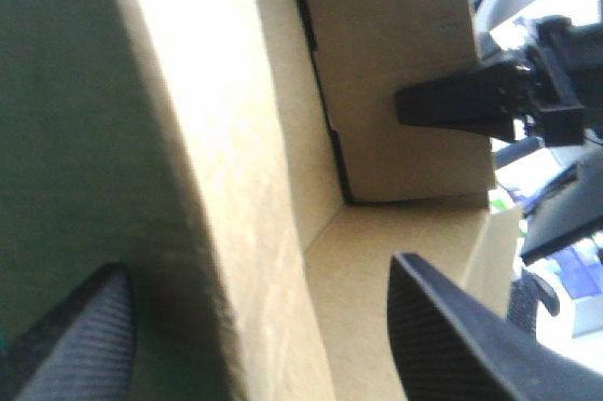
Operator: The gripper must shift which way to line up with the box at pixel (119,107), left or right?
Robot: Left.
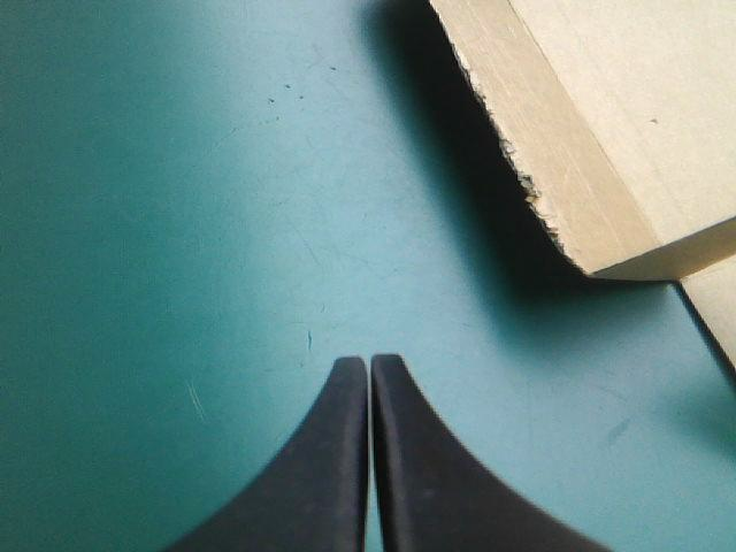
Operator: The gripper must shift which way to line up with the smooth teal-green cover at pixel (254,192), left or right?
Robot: Left.
